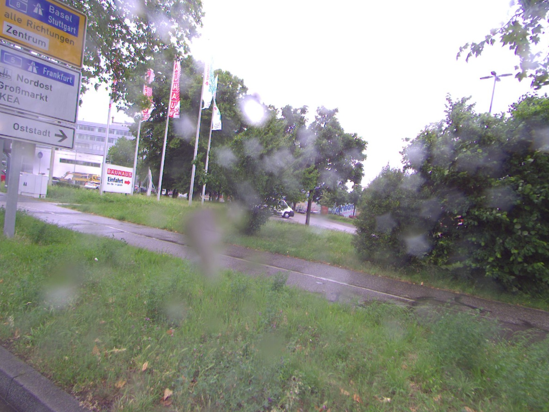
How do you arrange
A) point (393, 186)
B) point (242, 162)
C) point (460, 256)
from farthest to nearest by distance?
1. point (242, 162)
2. point (393, 186)
3. point (460, 256)

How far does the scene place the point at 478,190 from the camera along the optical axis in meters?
9.08

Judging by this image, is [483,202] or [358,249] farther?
[358,249]

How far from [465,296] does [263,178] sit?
735cm

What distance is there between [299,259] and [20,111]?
292 inches

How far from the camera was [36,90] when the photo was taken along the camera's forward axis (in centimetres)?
698

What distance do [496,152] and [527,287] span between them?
3.12m

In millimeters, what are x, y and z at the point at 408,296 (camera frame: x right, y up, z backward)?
(2758, -1795, -6905)

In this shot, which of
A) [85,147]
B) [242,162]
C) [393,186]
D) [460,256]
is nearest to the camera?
[85,147]

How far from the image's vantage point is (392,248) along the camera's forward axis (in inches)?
369

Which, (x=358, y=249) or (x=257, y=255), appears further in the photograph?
(x=358, y=249)

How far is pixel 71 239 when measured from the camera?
7333mm

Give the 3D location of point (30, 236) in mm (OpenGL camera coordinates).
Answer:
(-4918, -590, -6818)

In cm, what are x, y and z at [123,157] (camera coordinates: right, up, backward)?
(-356, 109, -800)

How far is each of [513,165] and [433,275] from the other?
3.18m

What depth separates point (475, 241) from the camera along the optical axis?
791 cm

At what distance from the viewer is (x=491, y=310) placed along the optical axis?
6604mm

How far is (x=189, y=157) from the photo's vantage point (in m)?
49.1

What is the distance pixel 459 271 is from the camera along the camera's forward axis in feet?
30.0

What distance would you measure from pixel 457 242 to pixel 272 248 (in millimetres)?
5215

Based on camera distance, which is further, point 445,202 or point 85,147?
point 445,202

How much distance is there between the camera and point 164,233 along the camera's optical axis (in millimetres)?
12082

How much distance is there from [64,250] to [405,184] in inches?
328
